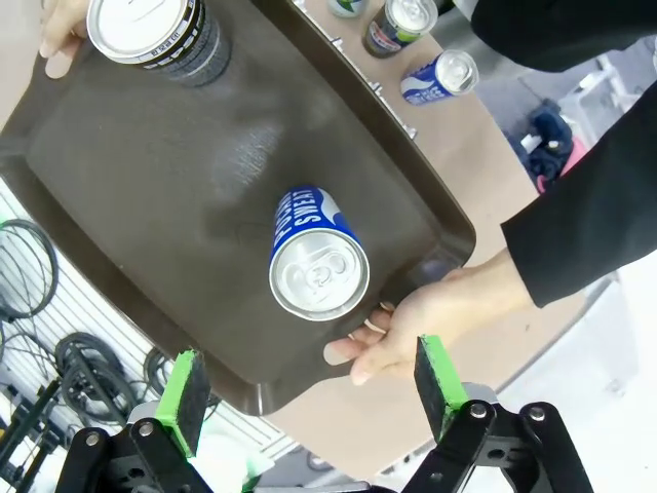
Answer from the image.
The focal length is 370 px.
### In this picture, how far from the camera is the spot at pixel (573, 96)? (in centimeters)
128.7 cm

### What is the distance between the spot at pixel (574, 351) and the spot at pixel (382, 438), measured point to point? (in centimeters)
144.5 cm

### checking depth order, the spot at pixel (574, 351) or the spot at pixel (459, 128) nearer the camera?
the spot at pixel (459, 128)

### How far does the camera sit from the spot at pixel (382, 438)? (in centimeters)
64.4 cm

### Which of the two, the spot at pixel (537, 112) or the spot at pixel (472, 280), is further from the camera?
the spot at pixel (537, 112)

### Depth to the spot at pixel (411, 448), please. (in centimeters)
66.2 cm

### Could you work out the distance between the spot at pixel (537, 112) and the spot at pixel (573, 96)? (in centimeters)
20.7 cm

